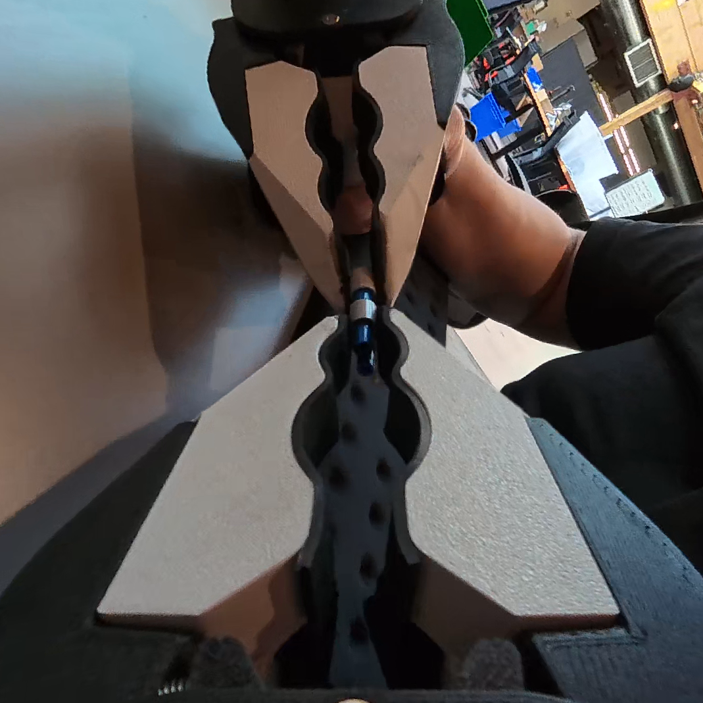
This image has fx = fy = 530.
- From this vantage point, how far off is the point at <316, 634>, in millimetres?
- around 148 millimetres
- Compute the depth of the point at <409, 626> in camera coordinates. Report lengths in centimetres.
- around 17.9 centimetres
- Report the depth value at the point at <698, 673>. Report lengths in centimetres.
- around 5.6 centimetres
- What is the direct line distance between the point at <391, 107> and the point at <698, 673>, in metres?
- around 0.169 metres
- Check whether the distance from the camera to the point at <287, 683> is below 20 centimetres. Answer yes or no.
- yes
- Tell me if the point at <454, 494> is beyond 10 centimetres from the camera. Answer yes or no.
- no
